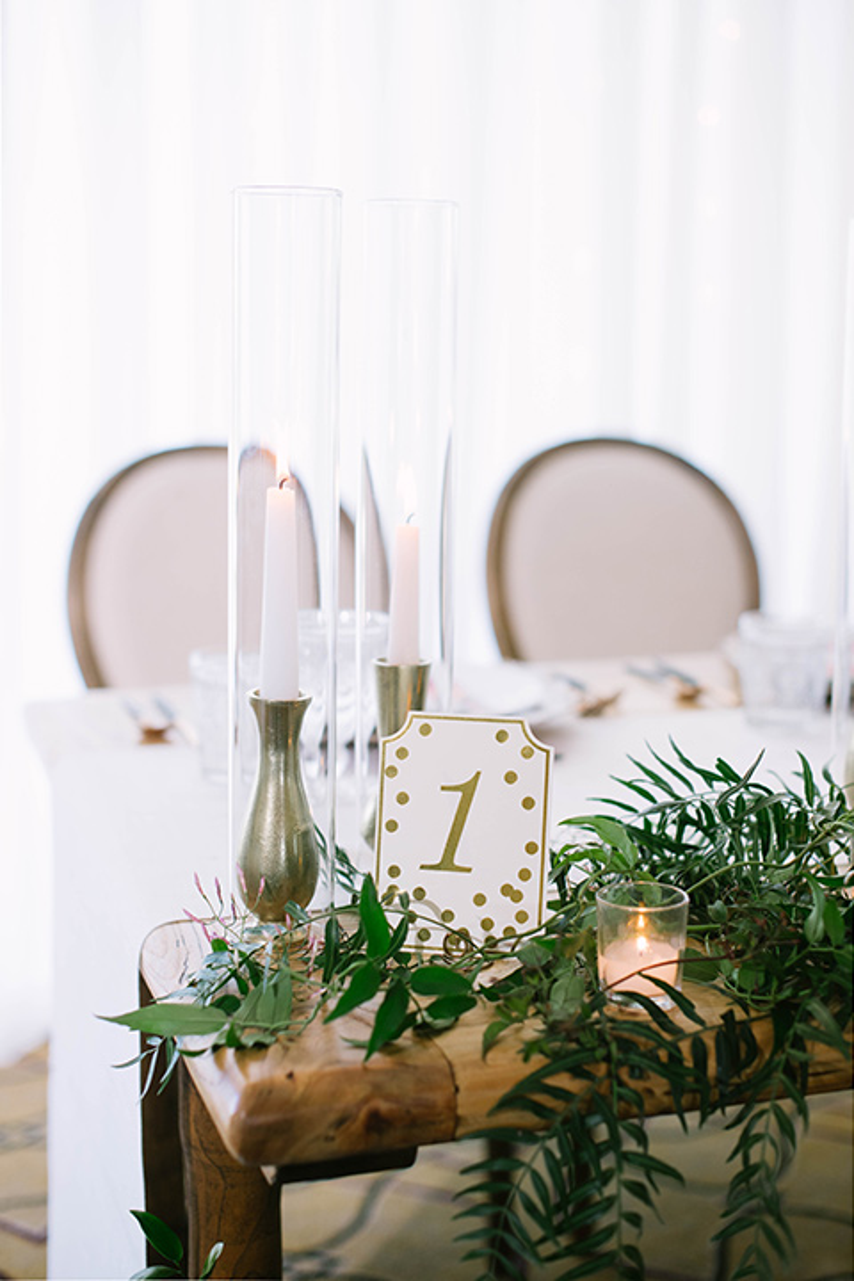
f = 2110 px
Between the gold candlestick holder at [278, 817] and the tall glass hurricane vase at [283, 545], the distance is 0.6 feet.
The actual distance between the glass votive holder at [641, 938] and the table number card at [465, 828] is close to 0.5 feet.
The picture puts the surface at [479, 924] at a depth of 4.4 feet.
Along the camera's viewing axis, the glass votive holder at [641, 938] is 4.1 feet out.
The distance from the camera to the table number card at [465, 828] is 4.5 feet.
